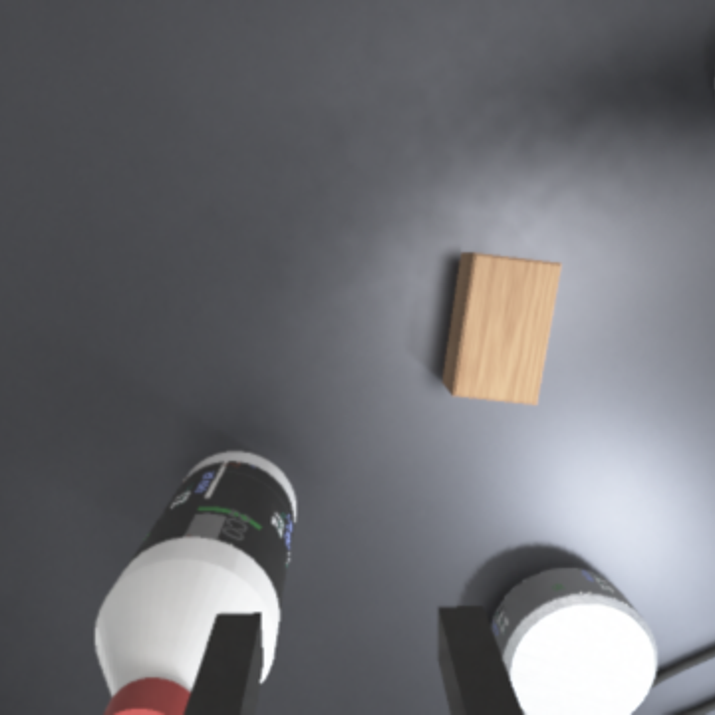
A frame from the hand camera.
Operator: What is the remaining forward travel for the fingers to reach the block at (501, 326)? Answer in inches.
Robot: 7.8 inches
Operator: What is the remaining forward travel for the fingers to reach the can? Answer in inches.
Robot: 7.6 inches
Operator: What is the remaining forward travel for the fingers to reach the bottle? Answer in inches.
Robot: 4.2 inches
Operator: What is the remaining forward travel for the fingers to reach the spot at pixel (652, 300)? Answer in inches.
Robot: 9.1 inches
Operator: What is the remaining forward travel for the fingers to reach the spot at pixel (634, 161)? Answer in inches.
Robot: 9.2 inches
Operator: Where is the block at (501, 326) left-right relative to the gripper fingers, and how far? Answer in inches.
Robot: 3.0 inches right
